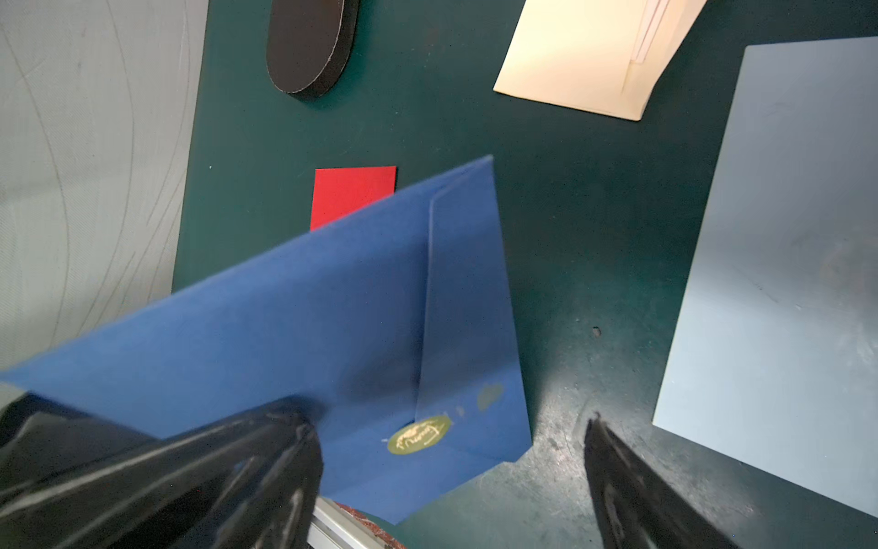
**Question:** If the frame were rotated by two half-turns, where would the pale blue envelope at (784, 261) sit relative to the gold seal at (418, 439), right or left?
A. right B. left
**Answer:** A

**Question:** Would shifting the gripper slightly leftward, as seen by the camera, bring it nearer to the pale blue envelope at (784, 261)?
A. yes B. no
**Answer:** B

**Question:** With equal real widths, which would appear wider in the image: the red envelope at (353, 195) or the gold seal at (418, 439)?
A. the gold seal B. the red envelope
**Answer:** A

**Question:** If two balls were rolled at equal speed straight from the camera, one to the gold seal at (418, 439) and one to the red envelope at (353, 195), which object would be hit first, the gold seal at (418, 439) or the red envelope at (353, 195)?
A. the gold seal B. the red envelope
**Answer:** A

